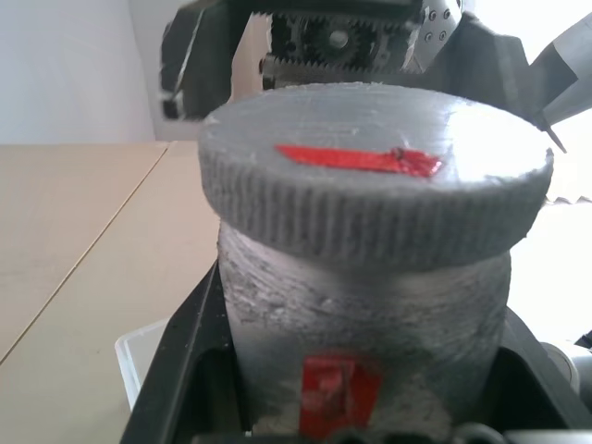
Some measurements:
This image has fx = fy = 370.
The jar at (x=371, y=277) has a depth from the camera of 54 mm.
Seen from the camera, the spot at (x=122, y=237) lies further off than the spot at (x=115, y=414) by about 172 mm.
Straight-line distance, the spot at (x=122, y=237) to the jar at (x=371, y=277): 384 mm.
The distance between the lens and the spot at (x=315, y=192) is 51 mm.
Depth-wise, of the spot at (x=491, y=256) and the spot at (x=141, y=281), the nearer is the spot at (x=491, y=256).
